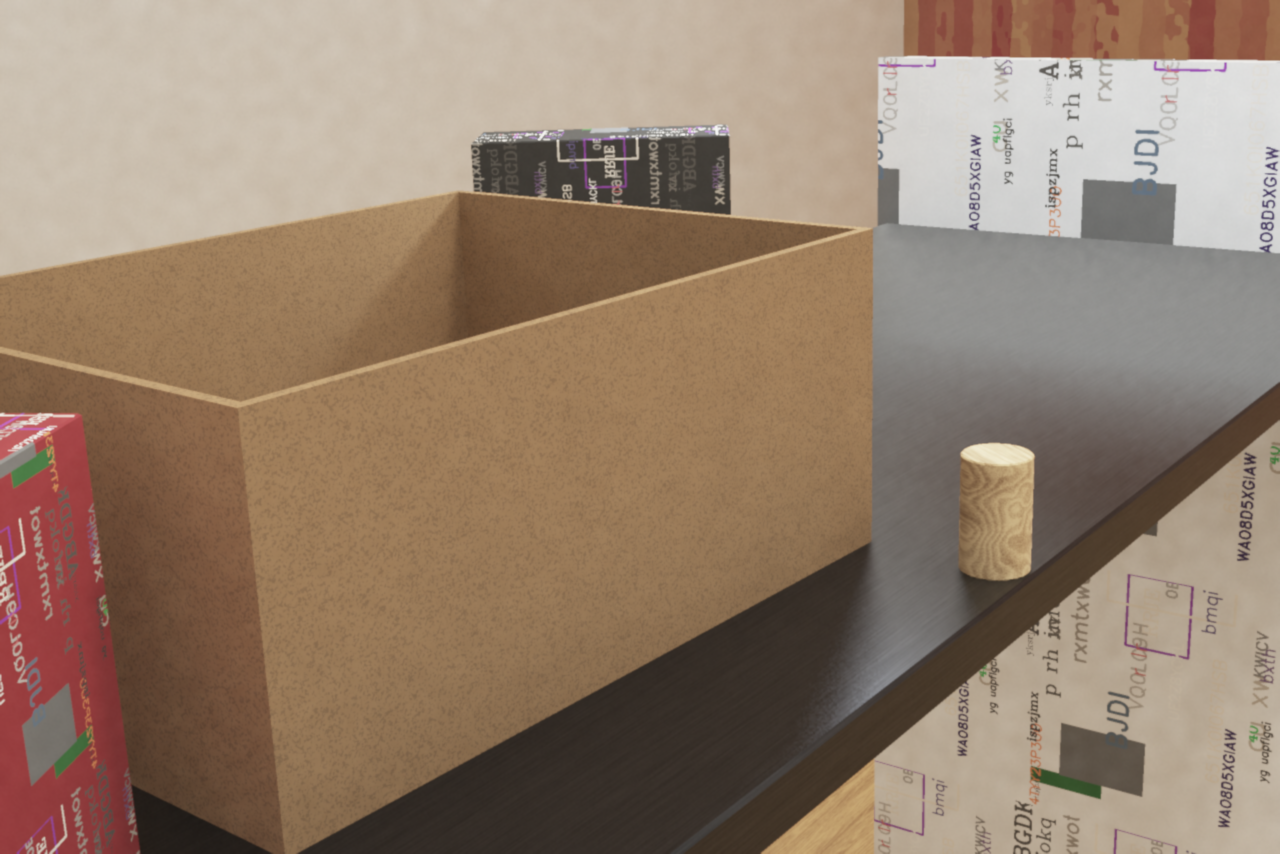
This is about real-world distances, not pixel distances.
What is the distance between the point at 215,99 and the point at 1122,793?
3.003 metres

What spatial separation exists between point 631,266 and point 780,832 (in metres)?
0.391

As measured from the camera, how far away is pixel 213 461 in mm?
572

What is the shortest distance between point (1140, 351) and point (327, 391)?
0.849 meters

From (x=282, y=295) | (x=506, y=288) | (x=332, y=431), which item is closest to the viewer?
(x=332, y=431)

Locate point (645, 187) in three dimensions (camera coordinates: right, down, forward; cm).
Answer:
(0.3, -15.0, 104.4)

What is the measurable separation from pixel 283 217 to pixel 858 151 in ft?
6.357

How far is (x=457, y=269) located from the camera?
103.7cm

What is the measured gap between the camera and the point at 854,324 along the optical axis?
2.791ft

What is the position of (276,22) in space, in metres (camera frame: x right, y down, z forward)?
(-0.907, -1.009, 4.156)

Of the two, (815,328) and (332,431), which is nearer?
(332,431)

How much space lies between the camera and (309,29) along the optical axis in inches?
165.62

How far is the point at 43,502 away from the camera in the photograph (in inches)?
20.84

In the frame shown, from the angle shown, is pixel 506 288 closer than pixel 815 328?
No

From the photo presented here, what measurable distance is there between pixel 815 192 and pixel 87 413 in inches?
186.55

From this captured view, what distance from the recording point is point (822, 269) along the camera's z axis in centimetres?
82.0

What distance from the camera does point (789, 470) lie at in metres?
0.824

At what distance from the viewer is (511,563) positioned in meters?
0.674

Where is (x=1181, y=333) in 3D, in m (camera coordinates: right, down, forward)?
(0.431, -0.074, 1.326)

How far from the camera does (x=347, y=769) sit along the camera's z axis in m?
0.621

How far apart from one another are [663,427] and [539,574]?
0.310 ft

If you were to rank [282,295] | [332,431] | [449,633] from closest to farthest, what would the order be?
1. [332,431]
2. [449,633]
3. [282,295]

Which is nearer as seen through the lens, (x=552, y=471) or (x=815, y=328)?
(x=552, y=471)
